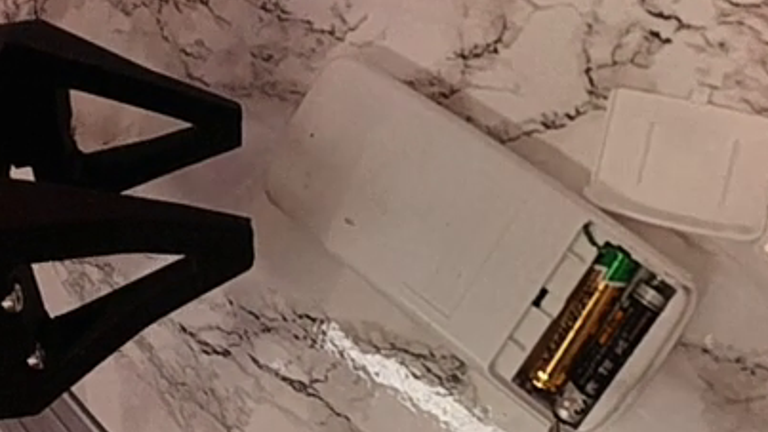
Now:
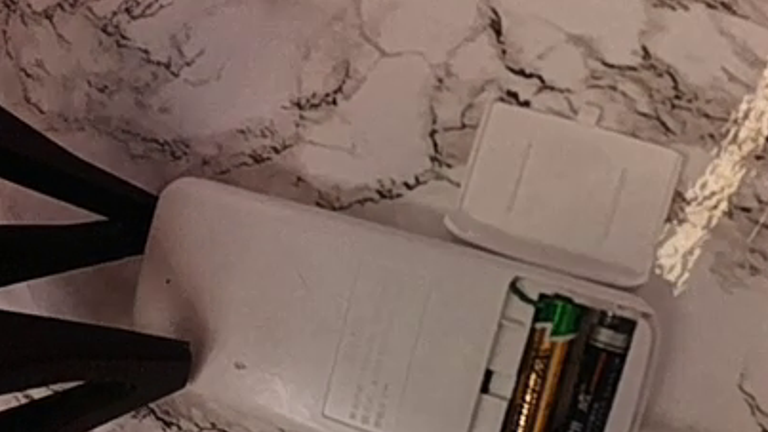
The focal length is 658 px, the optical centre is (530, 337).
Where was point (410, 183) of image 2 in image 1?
[571, 114]
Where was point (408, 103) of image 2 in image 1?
[563, 47]
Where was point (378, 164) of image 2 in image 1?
[540, 100]
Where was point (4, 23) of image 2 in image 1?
[157, 12]
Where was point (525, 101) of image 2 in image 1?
[666, 40]
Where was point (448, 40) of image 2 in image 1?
out of view
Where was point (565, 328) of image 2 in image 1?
moved
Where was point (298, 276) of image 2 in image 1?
[479, 193]
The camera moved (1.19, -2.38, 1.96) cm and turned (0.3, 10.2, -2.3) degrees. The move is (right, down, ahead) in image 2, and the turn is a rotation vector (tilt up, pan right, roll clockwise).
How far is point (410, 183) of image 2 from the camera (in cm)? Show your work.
Same point in image 1: (571, 114)
Lens distortion: too large to triangulate
Estimated depth ≈ 15.9 cm
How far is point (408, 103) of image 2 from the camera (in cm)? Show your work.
Same point in image 1: (563, 47)
Lens distortion: too large to triangulate
Estimated depth ≈ 15.8 cm
